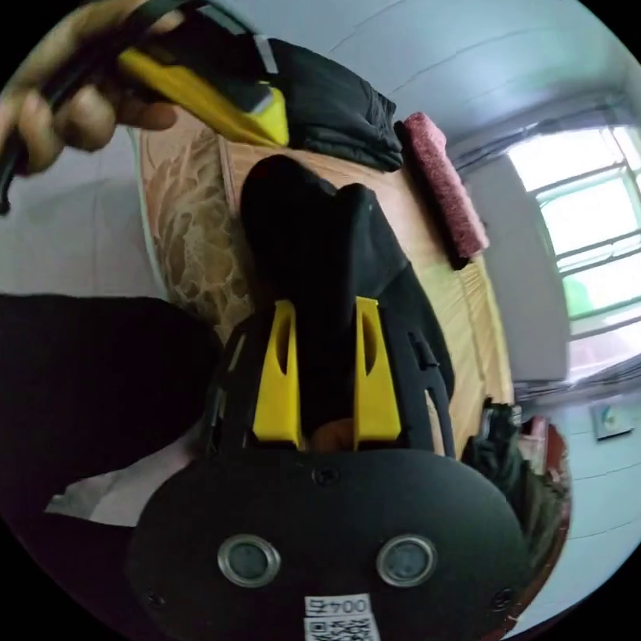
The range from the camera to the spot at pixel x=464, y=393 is 53.0 cm.
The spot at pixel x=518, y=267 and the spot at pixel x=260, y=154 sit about 223.4 cm from each other.
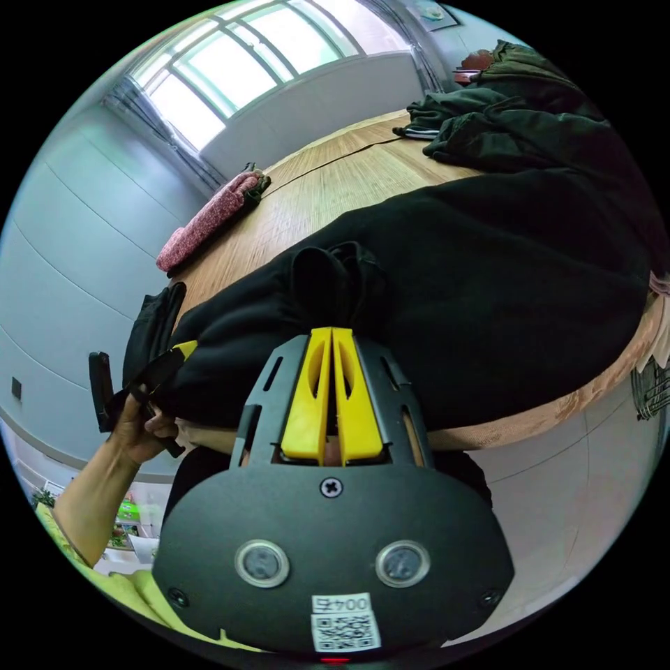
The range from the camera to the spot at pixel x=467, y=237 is 12.5 cm.
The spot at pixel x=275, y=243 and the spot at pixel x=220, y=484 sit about 39.6 cm from each other.
